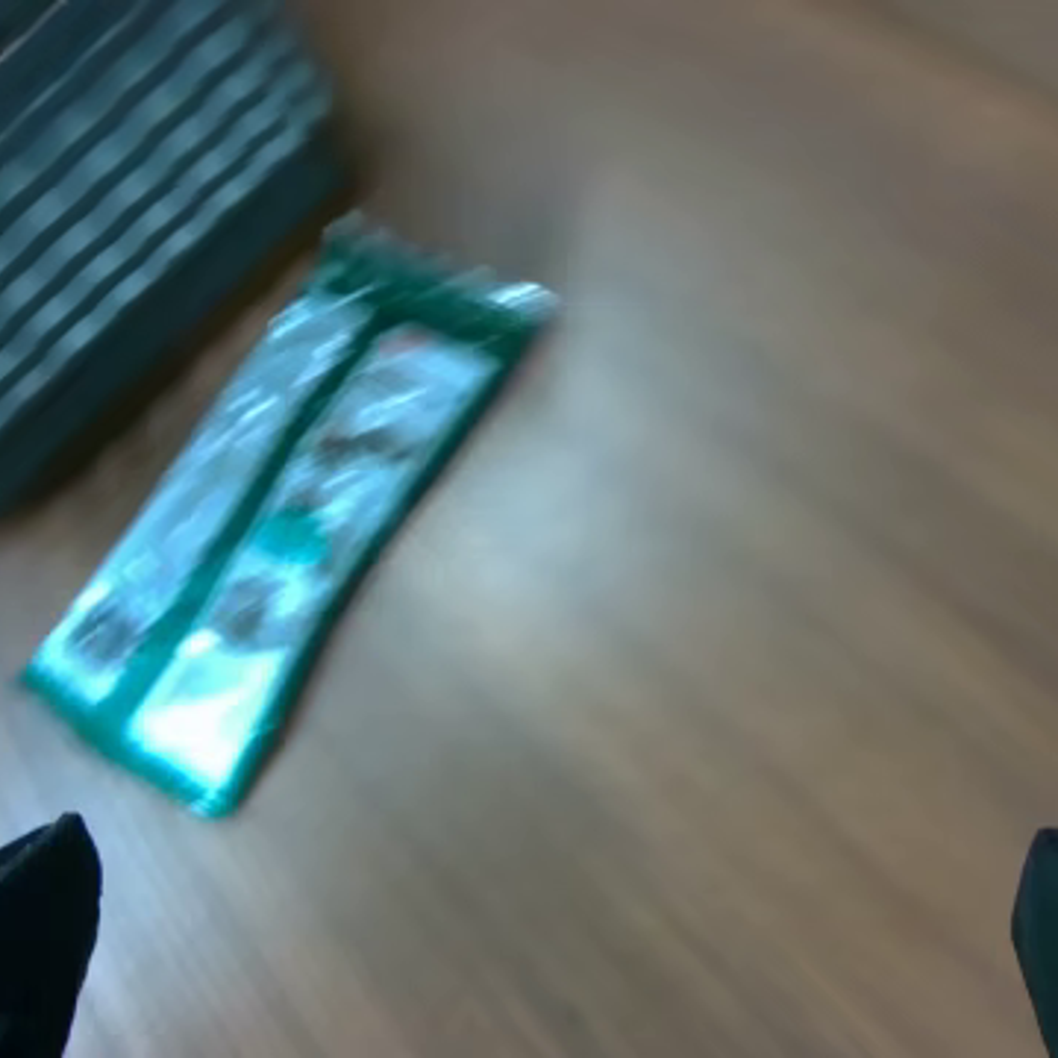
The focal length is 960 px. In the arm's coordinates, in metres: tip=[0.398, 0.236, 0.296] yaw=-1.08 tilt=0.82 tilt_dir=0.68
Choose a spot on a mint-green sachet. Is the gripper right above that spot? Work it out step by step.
Mint-green sachet: at (171, 662)
Spot straight below the gripper: (714, 896)
Gap right in the picture ≈ -0.249 m
Gap up in the picture ≈ 0.100 m
Picture right, in the arm's axes = (cos(yaw), sin(yaw)) = (cos(-1.08), sin(-1.08)) = (0.471, -0.882)
Picture up, in the arm's axes = (-sin(yaw), cos(yaw)) = (0.882, 0.471)
Move = gap right × picture right + gap up × picture up = -0.249 × (0.471, -0.882) + 0.100 × (0.882, 0.471) = (-0.029, 0.267) m
New position = tip + move = (0.398, 0.236) + (-0.029, 0.267) = (0.369, 0.503) m
Length of the move = √((-0.029)² + 0.267²) = 0.269 m
Lined up (within 0.02 m)? 0.269 ≥ 0.02, so no
